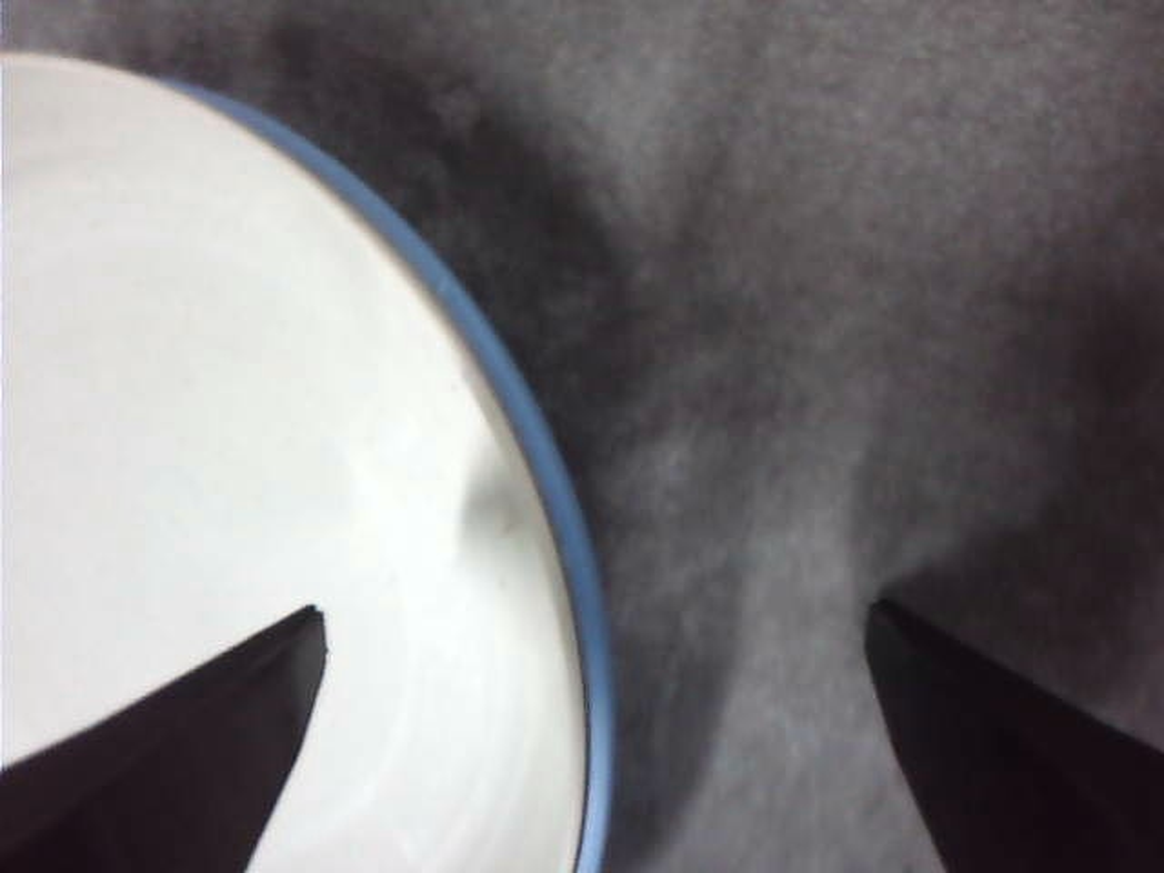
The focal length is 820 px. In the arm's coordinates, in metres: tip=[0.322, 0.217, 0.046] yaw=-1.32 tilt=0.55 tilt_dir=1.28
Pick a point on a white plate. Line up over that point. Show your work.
White plate: at (257, 428)
Going straight down, the gripper lands at: (603, 630)
Offset right in the picture ≈ -0.074 m
Offset up in the picture ≈ 0.027 m
Picture right, in the arm's axes = (cos(yaw), sin(yaw)) = (cos(-1.32), sin(-1.32)) = (0.248, -0.969)
Picture up, in the arm's axes = (-sin(yaw), cos(yaw)) = (0.969, 0.248)
Move = offset right × picture right + offset up × picture up = -0.074 × (0.248, -0.969) + 0.027 × (0.969, 0.248) = (0.008, 0.078) m
Goal = tip + move = (0.322, 0.217) + (0.008, 0.078) = (0.330, 0.295) m
Length of the move = √(0.008² + 0.078²) = 0.078 m
Lined up already (within 0.02 m)? 0.078 ≥ 0.02, so no
